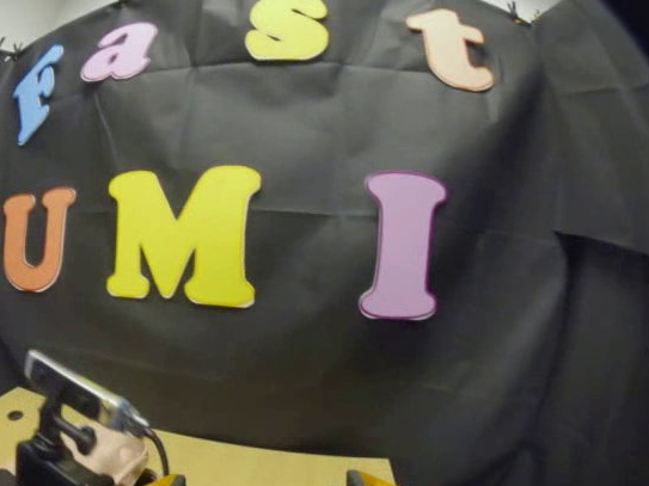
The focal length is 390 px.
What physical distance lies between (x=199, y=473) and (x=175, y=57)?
109.8cm

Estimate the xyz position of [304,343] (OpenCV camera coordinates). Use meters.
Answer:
(-0.040, 0.232, 0.785)

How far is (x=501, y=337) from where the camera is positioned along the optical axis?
2.628ft

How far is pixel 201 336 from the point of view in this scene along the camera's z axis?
2.607 ft

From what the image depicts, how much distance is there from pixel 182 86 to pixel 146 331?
66.3 centimetres

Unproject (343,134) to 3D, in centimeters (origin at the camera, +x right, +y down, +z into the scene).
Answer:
(4.7, -26.5, 81.1)

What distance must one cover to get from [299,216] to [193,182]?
24.3 centimetres

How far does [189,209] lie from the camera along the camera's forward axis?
805 millimetres

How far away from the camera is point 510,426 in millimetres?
789

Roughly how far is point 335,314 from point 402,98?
0.558m

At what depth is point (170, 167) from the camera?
81.4 centimetres

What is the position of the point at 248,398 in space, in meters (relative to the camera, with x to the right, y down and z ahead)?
(-0.165, 0.384, 0.789)

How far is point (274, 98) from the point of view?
822mm

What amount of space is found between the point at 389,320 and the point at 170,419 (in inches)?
22.73

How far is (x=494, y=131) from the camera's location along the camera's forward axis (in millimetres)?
809

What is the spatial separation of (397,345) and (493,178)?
47.0cm

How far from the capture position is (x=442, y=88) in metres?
0.818

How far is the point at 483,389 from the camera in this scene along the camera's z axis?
78.3 cm
